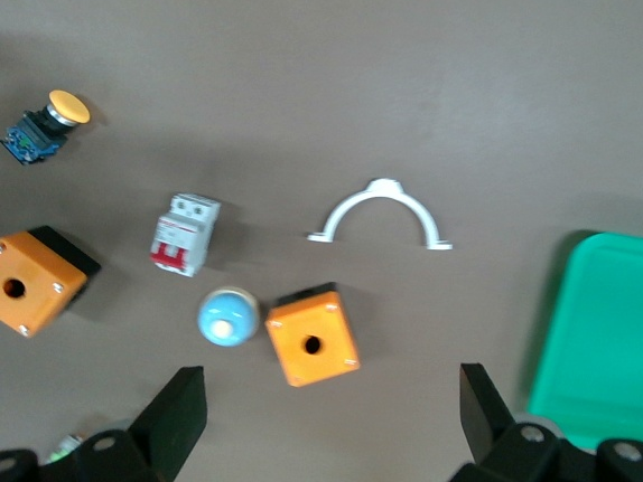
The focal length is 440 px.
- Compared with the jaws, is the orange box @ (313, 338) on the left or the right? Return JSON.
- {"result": "left"}
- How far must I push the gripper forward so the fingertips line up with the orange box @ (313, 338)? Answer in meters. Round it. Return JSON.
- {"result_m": 0.28}
